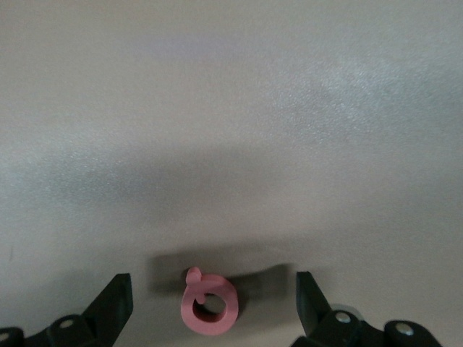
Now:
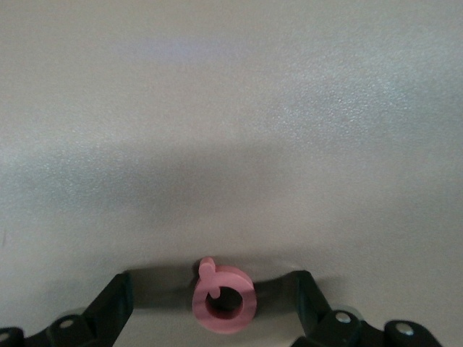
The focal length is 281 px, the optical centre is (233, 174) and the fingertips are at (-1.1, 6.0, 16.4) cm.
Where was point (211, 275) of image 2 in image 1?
[197, 284]
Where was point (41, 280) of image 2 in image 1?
[46, 273]
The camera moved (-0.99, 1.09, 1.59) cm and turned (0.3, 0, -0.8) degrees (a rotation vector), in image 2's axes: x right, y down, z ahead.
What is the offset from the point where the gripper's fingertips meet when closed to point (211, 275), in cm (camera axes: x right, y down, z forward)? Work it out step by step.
Same point in image 1: (197, 284)
Lens distortion: small
With the camera's turn undone = (197, 284) rotated by (-0.3, 0, 0.8) degrees = (195, 285)
Shift in x = 195 − 211 = -16 px
Pixels from centre = 195 − 233 = -38 px
Depth = (focal length × move right − pixels from centre × move ahead) ÷ shift = (281 × (-0.99) − (-38) × 1.59) ÷ (-16) = (-278.19 − (-60.42)) ÷ (-16) = -217.77 ÷ (-16) = 13.6 cm
Right of the camera = (x − centre x) × depth ÷ focal length = (211 − 233) × 13.6 ÷ 281 = -1.1 cm
Down from the camera = (y − centre y) × depth ÷ focal length = (275 − 174) × 13.6 ÷ 281 = 4.9 cm
From the fingertips = (right, down, depth) − fingertips = (-1.1, 4.9, 13.6) − (-1.1, 6.0, 16.4) = (0.0, -1.1, -2.8) cm
Is that point where the fingertips would close? maybe
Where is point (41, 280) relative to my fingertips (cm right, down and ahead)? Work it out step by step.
Same point in image 1: (46, 273)
Lens distortion: small
With the camera's turn undone = (46, 273) rotated by (-0.3, 0, 0.8) degrees = (44, 272)
Shift in y = 272 − 280 = -8 px, too small to triangulate
Estimated depth ≈ 14.8 cm
Right of the camera = (x − centre x) × depth ÷ focal length = (41 − 233) × 14.8 ÷ 281 = -10.1 cm
Down from the camera = (y − centre y) × depth ÷ focal length = (280 − 174) × 14.8 ÷ 281 = 5.6 cm
From the fingertips = (right, down, depth) − fingertips = (-10.1, 5.6, 14.8) − (-1.1, 6.0, 16.4) = (-9.0, -0.4, -1.6) cm
Is that point where the fingertips would close? no
